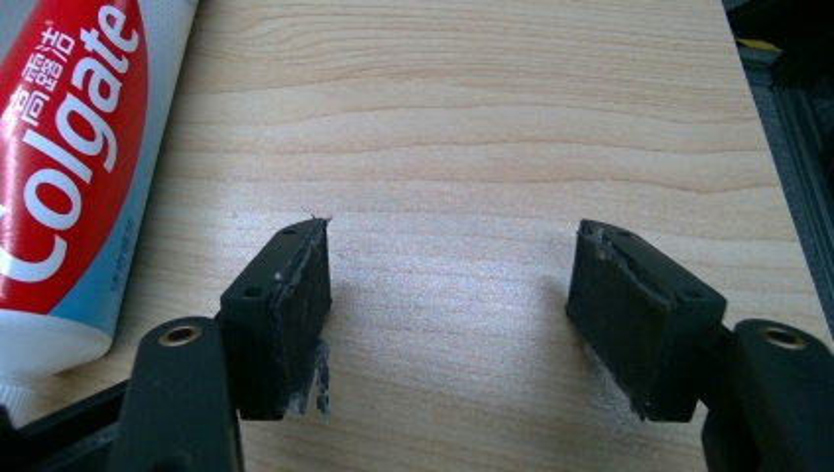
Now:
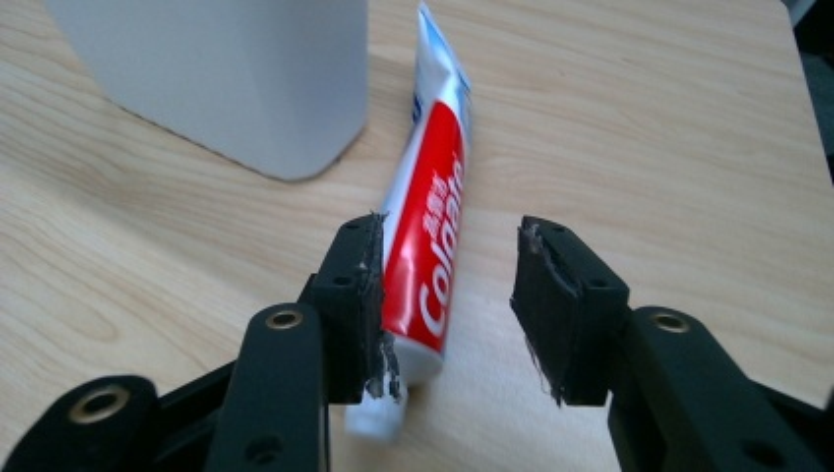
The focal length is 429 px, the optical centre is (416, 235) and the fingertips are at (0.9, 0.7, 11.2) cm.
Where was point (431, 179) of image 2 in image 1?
[41, 36]
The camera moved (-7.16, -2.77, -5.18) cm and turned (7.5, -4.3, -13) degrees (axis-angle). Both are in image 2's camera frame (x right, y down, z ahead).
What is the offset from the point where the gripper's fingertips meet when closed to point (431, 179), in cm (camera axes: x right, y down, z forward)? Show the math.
Same point in image 1: (41, 36)
Lens distortion: small
Corrected for the turn = (41, 36) rotated by (-7.5, 4.3, 13) degrees = (155, 43)
Parallax in x = 155 - 431 = -276 px
Pixels from centre = 155 - 416 = -261 px
Depth = (focal length × move right - pixels from centre × move ahead) / parallax = (429 × (-7.16) - (-261) × (-5.18)) / (-276) = (-3071.64 - 1351.98) / (-276) = -4423.62 / (-276) = 16.0 cm
Right of the camera = (x - centre x) × depth / focal length = (431 - 416) × 16.0 / 429 = 0.6 cm
Down from the camera = (y - centre y) × depth / focal length = (179 - 235) × 16.0 / 429 = -2.1 cm
Offset = (right, down, depth) - fingertips = (0.6, -2.1, 16.0) - (0.9, 0.7, 11.2) = (-0.3, -2.8, 4.8) cm
Between the fingers? no
